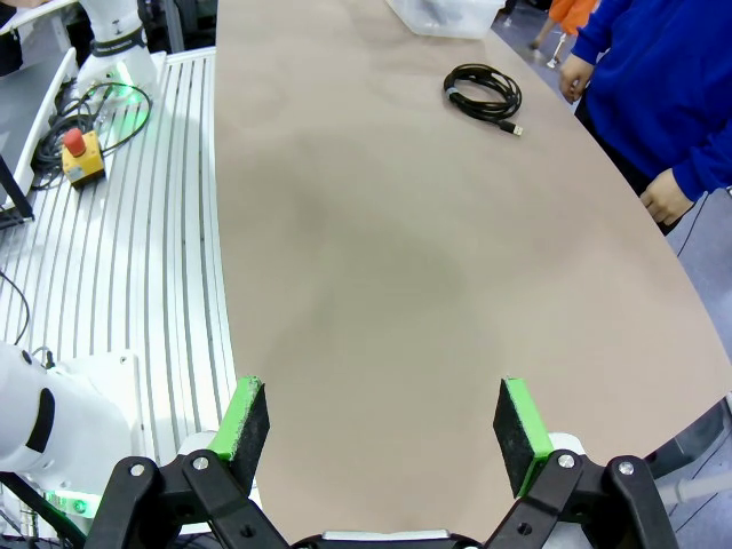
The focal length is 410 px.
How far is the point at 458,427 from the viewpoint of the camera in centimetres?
34.7

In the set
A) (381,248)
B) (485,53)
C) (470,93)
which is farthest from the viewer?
(485,53)

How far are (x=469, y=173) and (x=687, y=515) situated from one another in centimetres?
157.3

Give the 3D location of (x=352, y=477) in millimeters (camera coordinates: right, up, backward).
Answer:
(-13, -158, -317)

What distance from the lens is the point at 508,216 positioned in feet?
1.579

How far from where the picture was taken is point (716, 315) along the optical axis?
155.9 cm

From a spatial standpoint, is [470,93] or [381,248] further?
[470,93]

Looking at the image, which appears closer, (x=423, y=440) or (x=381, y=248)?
(x=423, y=440)

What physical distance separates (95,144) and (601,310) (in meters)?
0.841

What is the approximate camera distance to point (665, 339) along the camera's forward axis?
415 millimetres

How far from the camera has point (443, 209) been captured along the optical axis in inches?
18.69

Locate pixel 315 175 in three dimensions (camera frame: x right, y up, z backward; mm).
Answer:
(-64, 132, -482)

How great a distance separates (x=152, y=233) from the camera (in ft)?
1.942

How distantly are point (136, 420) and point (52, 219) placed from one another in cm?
43.5

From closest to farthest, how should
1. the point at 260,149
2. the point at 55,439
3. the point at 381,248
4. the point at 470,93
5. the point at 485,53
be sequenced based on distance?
the point at 55,439, the point at 381,248, the point at 260,149, the point at 470,93, the point at 485,53

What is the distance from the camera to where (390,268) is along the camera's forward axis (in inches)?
16.75

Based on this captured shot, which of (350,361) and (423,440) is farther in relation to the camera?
(350,361)

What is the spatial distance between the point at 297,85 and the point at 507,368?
503 millimetres

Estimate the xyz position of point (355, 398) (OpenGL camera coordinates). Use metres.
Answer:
(-0.012, -0.099, -0.353)

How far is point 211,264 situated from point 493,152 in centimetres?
43.5

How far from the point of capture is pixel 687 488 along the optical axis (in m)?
0.677

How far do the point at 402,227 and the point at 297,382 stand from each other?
0.206m

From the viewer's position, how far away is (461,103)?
0.574 meters
